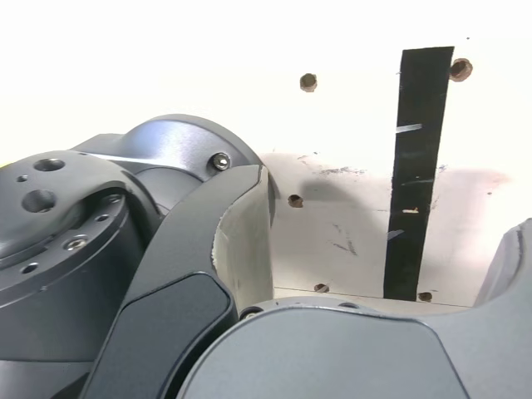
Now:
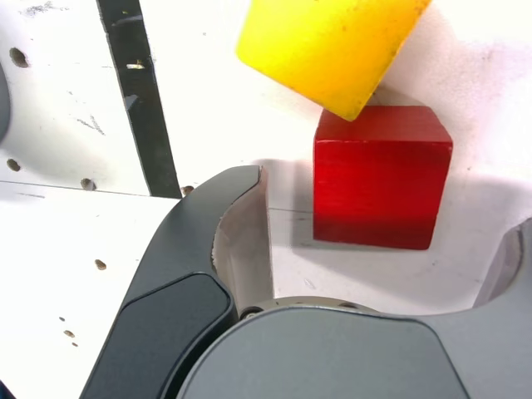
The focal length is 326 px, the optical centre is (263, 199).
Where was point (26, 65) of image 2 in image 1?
[300, 206]
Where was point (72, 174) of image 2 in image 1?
[308, 280]
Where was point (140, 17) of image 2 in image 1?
[431, 181]
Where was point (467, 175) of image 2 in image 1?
out of view
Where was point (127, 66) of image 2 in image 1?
[403, 210]
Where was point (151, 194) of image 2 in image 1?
[384, 297]
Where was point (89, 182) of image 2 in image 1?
[323, 286]
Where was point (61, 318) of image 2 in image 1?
hidden
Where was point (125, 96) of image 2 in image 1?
[391, 230]
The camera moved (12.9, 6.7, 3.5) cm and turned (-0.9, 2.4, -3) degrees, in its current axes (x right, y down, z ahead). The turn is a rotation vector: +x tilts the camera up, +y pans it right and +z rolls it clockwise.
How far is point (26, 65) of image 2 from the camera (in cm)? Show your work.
Match in image 1: (300, 206)
Lens distortion: small
Corrected for the turn = (300, 206) rotated by (0.9, -2.4, 3) degrees = (286, 202)
Parallax in x = 286 − 26 = 260 px
Pixels from centre = 286 − 263 = 23 px
Depth = (focal length × move right − pixels from centre × move ahead) ÷ parallax = (326 × 12.9 − 23 × 3.5) ÷ 260 = (4205.4 − 80.5) ÷ 260 = 4124.9 ÷ 260 = 15.9 cm
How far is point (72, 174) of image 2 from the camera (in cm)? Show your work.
Match in image 1: (308, 280)
Lens distortion: small
Corrected for the turn = (308, 280) rotated by (0.9, -2.4, 3) degrees = (290, 276)
Parallax in x = 290 − 72 = 218 px
Pixels from centre = 290 − 263 = 27 px
Depth = (focal length × move right − pixels from centre × move ahead) ÷ parallax = (326 × 12.9 − 27 × 3.5) ÷ 218 = (4205.4 − 94.5) ÷ 218 = 4110.9 ÷ 218 = 18.9 cm
